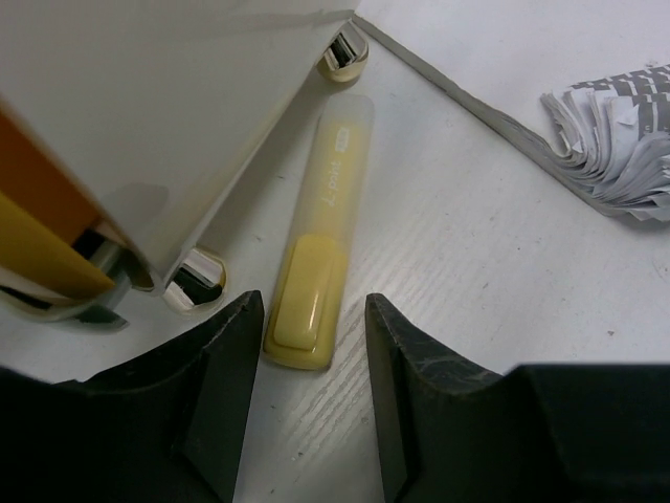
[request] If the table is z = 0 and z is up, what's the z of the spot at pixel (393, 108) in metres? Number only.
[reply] 0.000
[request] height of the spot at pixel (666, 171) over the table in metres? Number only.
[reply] 0.023
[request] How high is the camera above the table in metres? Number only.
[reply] 0.149
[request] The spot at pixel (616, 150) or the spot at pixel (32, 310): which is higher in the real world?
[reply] spot at pixel (32, 310)
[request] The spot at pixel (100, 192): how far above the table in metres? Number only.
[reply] 0.111
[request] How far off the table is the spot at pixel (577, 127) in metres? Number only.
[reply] 0.019
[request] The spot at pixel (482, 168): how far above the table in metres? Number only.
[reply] 0.000
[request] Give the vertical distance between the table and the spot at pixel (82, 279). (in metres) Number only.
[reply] 0.101
